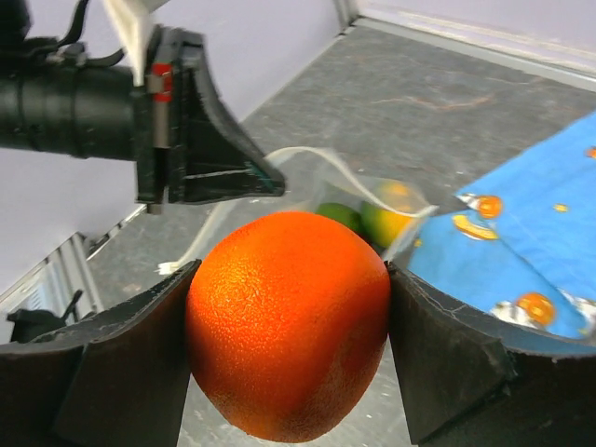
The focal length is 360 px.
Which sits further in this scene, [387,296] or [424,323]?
[387,296]

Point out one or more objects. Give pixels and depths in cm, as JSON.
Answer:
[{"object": "orange toy fruit", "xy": [290, 321], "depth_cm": 9.9}]

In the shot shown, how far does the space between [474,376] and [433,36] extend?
0.69 meters

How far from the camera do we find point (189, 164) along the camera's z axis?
0.24 metres

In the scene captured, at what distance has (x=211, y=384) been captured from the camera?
10.5cm

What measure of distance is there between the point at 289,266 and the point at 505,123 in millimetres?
494

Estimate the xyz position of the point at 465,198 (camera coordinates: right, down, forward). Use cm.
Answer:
(20.4, -3.2, 44.1)

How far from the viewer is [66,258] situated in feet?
2.22

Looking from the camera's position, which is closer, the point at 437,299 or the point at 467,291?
the point at 437,299

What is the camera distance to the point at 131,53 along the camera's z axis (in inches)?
6.92

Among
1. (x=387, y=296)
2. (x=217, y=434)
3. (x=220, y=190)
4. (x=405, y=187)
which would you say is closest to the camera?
(x=387, y=296)

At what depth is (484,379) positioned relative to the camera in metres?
0.07

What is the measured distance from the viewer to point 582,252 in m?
0.36

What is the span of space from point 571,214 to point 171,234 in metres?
0.55

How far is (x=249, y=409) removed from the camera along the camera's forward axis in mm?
101

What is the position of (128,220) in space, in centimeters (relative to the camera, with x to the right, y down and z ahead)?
(-32.4, -0.9, 69.0)

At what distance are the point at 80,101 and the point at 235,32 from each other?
55.6cm

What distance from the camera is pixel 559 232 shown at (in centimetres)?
38.0
